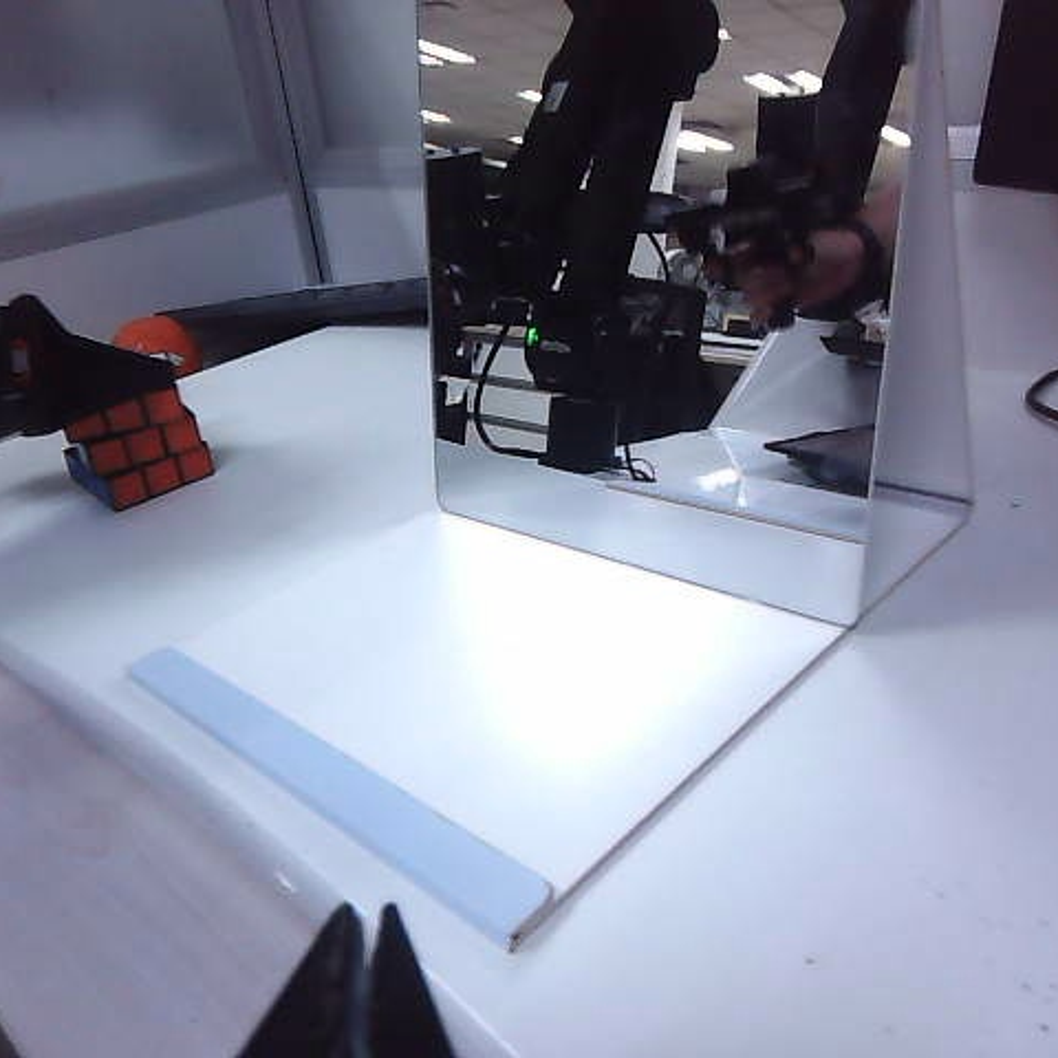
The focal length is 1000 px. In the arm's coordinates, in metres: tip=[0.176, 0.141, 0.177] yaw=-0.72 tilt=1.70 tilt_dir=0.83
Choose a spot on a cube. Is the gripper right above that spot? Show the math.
Cube: at (137, 448)
Spot straight below the gripper: below the image
Error right in the image ≈ -0.171 m
Error up in the image ≈ 0.401 m
Image right, in the arm's axes = (cos(yaw), sin(yaw)) = (cos(-0.72), sin(-0.72)) = (0.752, -0.659)
Image up, in the arm's axes = (-sin(yaw), cos(yaw)) = (0.659, 0.752)
Move = error right * image right + error up * image up = -0.171 * (0.752, -0.659) + 0.401 * (0.659, 0.752) = (0.136, 0.414) m
Goal = tip + move = (0.176, 0.141) + (0.136, 0.414) = (0.312, 0.555) m
Distance to move = sqrt(0.136^2 + 0.414^2) = 0.436 m
Lined up (within 0.02 m)? 0.436 >= 0.02, so no
